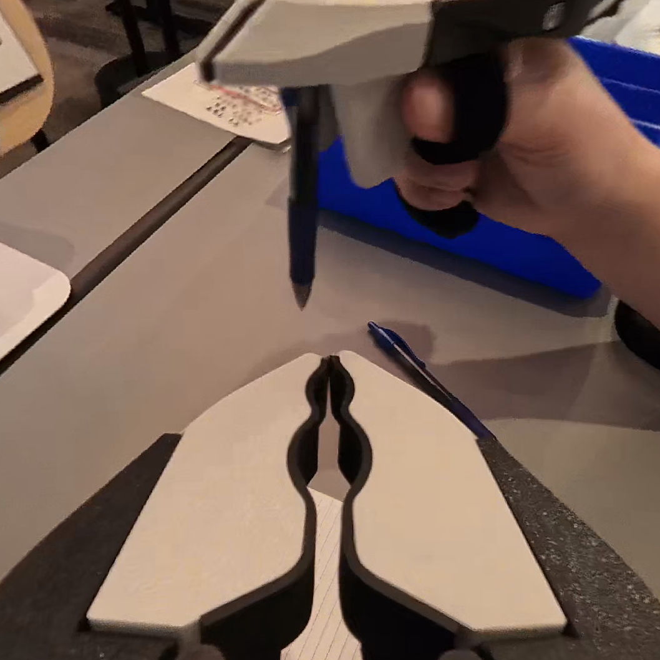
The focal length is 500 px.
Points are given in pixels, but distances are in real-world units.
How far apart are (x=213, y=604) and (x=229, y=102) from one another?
2.049 ft

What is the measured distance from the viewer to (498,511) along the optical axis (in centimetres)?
7.7

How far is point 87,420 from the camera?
1.102 feet

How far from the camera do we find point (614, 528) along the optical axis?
0.949ft

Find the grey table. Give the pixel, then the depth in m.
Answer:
(157,340), 0.382 m

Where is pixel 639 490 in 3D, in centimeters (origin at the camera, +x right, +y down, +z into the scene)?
(19.5, 10.3, 30.5)

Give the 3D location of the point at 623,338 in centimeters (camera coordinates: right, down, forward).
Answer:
(22.4, 0.9, 38.2)

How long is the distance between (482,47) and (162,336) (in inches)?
11.90

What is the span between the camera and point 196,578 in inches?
2.57

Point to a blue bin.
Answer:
(481, 237)

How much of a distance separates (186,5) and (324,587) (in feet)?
9.844

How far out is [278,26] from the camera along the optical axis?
135 mm

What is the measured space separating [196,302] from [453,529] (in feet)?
1.183

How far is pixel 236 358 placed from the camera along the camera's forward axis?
0.372 metres

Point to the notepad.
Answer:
[322,606]

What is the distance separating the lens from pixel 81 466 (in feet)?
1.032

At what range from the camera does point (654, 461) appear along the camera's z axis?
31.8 centimetres
